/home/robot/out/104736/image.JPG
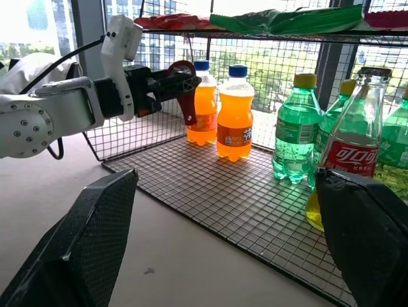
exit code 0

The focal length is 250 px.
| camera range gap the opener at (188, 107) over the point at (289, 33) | 15.1 centimeters |
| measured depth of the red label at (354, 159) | 24.4 centimeters |
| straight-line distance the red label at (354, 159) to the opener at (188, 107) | 22.4 centimeters |
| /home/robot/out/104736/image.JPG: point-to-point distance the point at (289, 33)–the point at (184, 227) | 22.3 centimeters |
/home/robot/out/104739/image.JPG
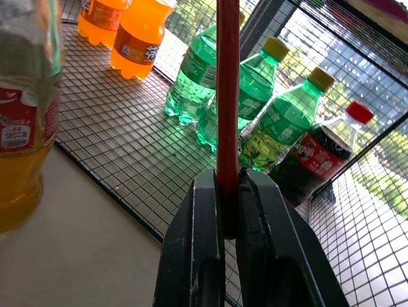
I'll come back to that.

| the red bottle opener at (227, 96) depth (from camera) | 8.2 centimeters |
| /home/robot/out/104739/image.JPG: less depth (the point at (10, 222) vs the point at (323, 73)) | the point at (10, 222) |
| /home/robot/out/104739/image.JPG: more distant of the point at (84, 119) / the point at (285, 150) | the point at (285, 150) |
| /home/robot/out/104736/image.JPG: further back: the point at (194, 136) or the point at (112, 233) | the point at (194, 136) |
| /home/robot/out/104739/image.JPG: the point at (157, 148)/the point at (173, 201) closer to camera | the point at (173, 201) |
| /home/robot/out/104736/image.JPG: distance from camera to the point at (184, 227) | 28.6 centimeters |
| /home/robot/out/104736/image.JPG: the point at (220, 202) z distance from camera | 33.0 centimeters |
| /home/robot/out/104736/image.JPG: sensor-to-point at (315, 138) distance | 36.2 centimeters |
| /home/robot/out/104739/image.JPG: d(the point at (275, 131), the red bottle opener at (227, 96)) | 25.1 centimeters |
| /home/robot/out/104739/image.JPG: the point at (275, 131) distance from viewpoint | 31.7 centimeters |
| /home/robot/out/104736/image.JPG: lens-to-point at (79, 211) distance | 6.7 centimeters |
